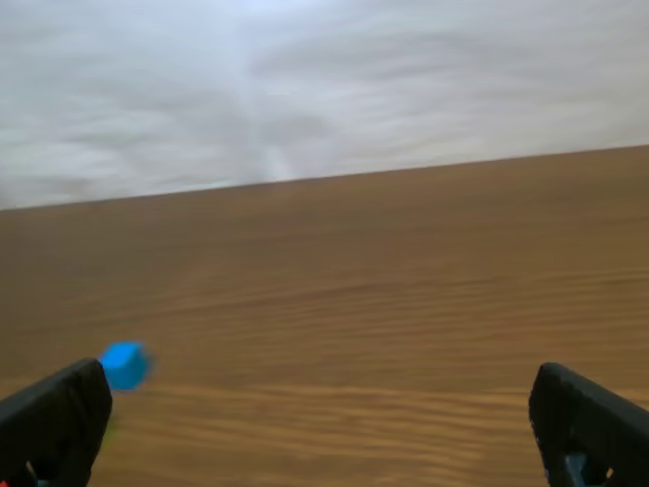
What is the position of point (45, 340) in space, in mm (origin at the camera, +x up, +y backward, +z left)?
(-97, -435, 280)

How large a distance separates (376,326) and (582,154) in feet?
1.286

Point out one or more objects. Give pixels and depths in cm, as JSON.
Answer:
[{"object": "blue cube", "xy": [126, 365], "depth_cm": 34.7}]

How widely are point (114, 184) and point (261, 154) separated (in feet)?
0.891

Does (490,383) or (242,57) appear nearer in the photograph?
(490,383)

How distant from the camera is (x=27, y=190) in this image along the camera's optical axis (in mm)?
766

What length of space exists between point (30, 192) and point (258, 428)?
699 millimetres

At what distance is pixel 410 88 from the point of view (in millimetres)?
567

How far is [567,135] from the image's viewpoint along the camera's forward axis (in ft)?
1.862

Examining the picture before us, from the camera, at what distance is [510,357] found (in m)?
0.317

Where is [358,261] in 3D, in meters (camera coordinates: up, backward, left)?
(-0.019, -0.455, -0.035)

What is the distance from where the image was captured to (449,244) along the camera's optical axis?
0.451 metres

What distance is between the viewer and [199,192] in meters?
0.696

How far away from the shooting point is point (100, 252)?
0.581 meters

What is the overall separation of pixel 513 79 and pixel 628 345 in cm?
35.9

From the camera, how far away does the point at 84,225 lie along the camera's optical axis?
668mm

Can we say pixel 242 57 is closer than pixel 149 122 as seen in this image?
Yes

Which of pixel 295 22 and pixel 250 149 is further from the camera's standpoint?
pixel 250 149
